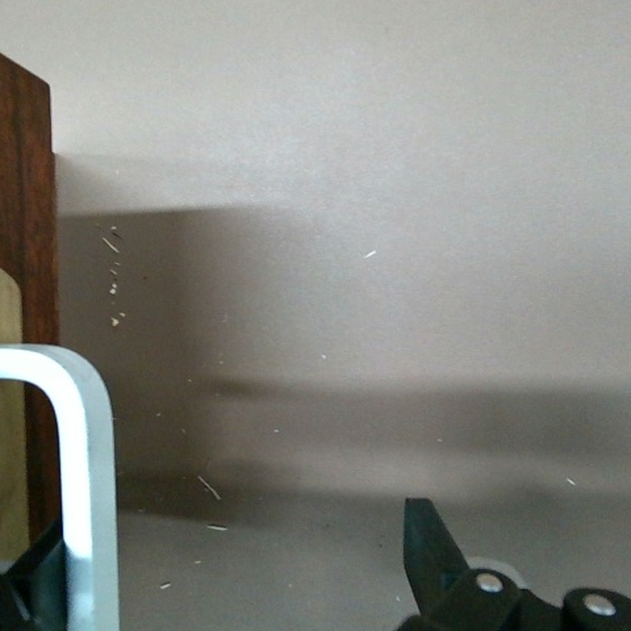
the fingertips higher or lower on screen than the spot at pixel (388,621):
higher
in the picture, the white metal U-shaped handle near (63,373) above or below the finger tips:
above
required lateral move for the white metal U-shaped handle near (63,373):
left
